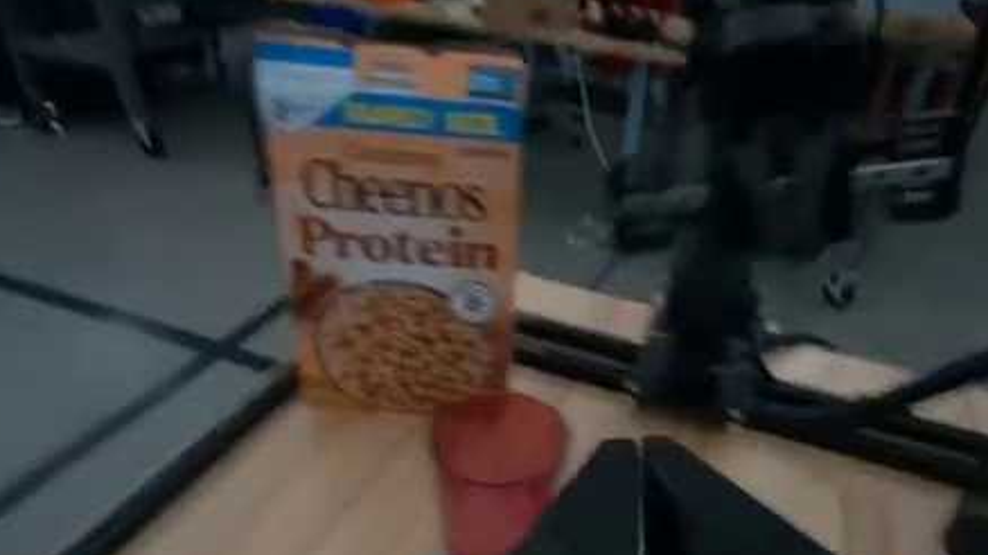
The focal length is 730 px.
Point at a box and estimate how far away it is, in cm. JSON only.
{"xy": [389, 116], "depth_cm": 55.2}
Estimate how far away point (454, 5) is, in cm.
290.0
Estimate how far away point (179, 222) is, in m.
2.857
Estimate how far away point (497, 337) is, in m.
0.669
